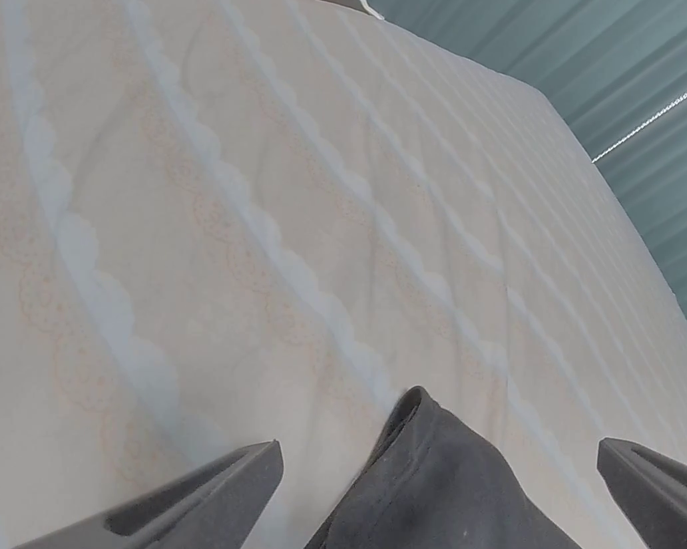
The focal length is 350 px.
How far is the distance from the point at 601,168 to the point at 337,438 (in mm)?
1533

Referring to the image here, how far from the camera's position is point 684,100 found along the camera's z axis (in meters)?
0.807

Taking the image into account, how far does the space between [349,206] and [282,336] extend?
0.094m

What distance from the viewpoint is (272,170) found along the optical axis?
0.634ft

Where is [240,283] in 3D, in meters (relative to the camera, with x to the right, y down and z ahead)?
(-0.045, 0.004, 0.152)

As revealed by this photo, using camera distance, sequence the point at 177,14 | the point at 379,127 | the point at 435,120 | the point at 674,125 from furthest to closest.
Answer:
the point at 674,125, the point at 435,120, the point at 379,127, the point at 177,14

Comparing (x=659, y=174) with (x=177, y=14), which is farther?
(x=659, y=174)

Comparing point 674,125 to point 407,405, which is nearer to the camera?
point 407,405

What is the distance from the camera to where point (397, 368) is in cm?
16.9

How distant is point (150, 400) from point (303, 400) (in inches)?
2.28

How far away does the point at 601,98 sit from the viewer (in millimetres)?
1035

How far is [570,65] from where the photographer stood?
1.076m

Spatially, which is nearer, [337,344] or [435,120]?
[337,344]

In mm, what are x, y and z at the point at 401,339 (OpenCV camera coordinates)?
(30, 34, 180)

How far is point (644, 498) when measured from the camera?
48 mm

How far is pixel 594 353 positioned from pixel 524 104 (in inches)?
25.62

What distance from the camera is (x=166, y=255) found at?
14.1cm

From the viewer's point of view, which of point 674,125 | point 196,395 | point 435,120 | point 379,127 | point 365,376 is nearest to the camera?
point 196,395

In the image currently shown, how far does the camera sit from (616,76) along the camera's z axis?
966 mm

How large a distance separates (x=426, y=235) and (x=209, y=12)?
23.5 centimetres

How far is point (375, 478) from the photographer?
132 mm

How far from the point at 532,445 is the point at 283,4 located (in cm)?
42.1

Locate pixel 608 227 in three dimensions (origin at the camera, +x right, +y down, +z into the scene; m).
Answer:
(0.558, -0.107, 0.592)
